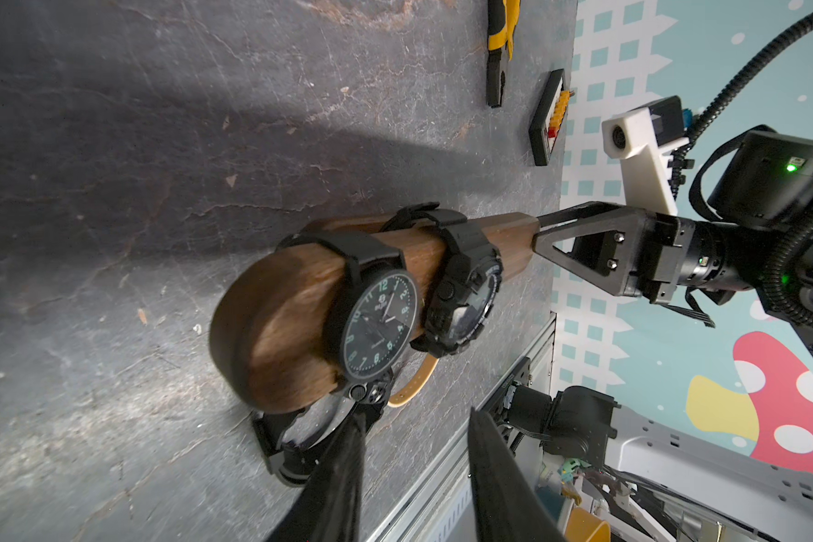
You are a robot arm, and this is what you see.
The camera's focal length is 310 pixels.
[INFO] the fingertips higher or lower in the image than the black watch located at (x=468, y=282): lower
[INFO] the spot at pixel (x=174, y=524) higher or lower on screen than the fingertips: lower
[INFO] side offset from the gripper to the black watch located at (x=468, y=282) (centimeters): right 2.3
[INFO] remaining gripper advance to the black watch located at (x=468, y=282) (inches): 2.1
